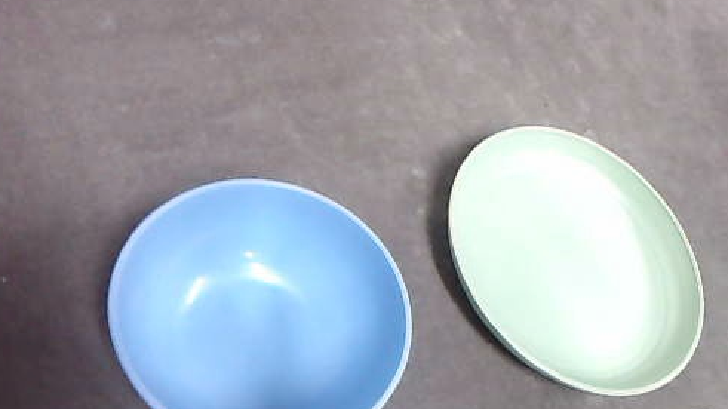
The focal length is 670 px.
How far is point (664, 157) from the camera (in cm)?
57.8
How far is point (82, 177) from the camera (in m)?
0.357
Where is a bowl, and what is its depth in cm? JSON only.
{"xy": [260, 307], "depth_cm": 35.5}
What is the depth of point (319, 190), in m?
0.415
